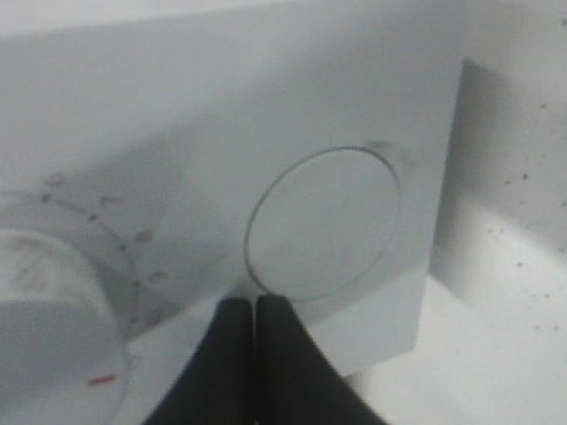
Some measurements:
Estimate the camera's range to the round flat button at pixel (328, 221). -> 0.124 metres.
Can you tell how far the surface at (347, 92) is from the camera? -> 0.111 metres.
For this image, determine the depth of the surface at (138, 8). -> 0.091 metres.
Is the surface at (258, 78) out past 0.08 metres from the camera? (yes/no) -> Yes.
